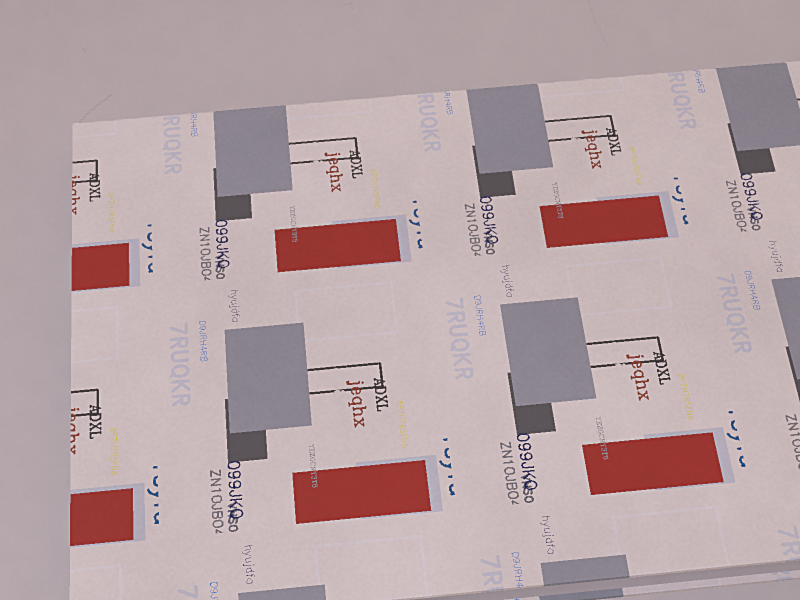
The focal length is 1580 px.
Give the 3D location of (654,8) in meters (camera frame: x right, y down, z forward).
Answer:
(0.062, -0.071, 0.384)

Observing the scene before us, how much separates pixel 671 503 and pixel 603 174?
7.8cm

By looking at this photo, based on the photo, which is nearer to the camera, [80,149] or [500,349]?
[500,349]

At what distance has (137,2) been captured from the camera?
1.267 ft

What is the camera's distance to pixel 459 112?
1.161 feet

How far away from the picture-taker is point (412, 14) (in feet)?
1.26

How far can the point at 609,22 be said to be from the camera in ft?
1.25

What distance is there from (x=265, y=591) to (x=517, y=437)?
5.8 centimetres

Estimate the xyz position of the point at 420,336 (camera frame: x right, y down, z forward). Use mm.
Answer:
(4, 7, 324)

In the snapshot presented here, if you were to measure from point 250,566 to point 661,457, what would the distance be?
0.08m

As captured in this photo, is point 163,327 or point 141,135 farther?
point 141,135

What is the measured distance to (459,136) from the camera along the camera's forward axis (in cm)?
35.0

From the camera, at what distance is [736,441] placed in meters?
0.31

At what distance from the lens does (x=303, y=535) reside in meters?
0.30

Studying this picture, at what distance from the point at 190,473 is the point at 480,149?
98 mm

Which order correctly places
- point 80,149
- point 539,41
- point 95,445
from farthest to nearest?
point 539,41
point 80,149
point 95,445

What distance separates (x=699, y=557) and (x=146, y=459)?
0.357 feet

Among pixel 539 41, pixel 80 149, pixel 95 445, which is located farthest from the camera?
pixel 539 41

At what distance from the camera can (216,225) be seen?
13.33 inches

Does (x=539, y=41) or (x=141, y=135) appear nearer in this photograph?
(x=141, y=135)

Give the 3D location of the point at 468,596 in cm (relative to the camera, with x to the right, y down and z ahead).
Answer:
(1.3, 5.7, 30.2)

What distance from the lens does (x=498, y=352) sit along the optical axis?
0.32 metres

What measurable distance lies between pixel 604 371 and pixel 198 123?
0.352ft
